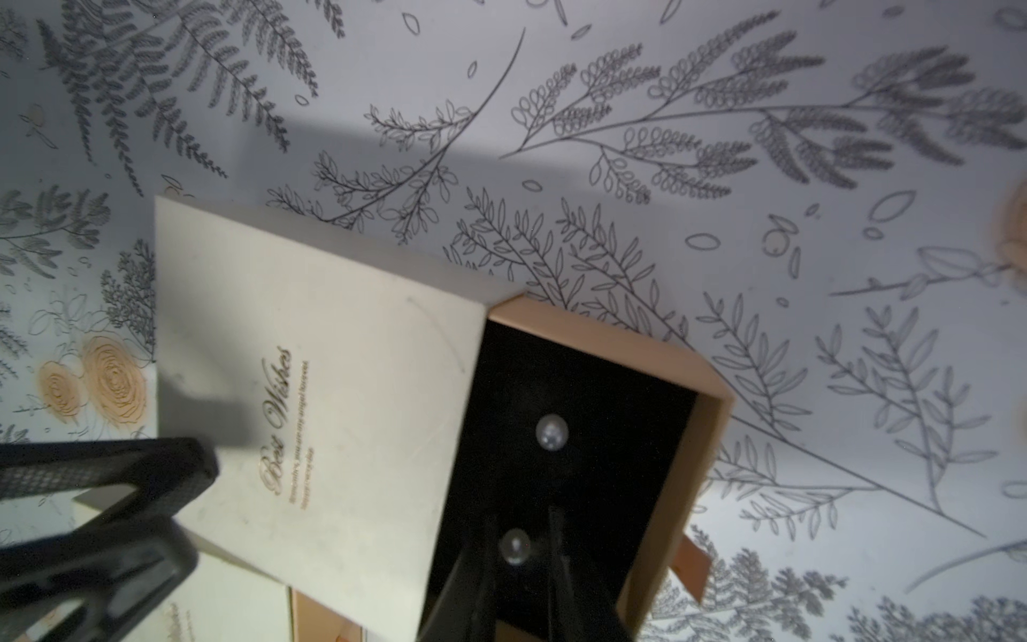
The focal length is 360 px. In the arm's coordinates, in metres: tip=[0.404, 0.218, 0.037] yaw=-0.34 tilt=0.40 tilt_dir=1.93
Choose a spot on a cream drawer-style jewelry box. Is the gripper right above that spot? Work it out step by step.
Cream drawer-style jewelry box: at (365, 371)
Spot straight below the gripper: (539, 478)
Gap right in the image ≈ -0.035 m
Gap up in the image ≈ 0.042 m
Image right, in the arm's axes = (cos(yaw), sin(yaw)) = (cos(-0.34), sin(-0.34)) = (0.943, -0.333)
Image up, in the arm's axes = (-sin(yaw), cos(yaw)) = (0.333, 0.943)
Move = gap right * image right + gap up * image up = -0.035 * (0.943, -0.333) + 0.042 * (0.333, 0.943) = (-0.019, 0.051) m
Target = tip + move = (0.404, 0.218) + (-0.019, 0.051) = (0.385, 0.269) m
Distance to move = sqrt((-0.019)^2 + 0.051^2) = 0.054 m
Lined up (within 0.02 m)? 0.054 >= 0.02, so no
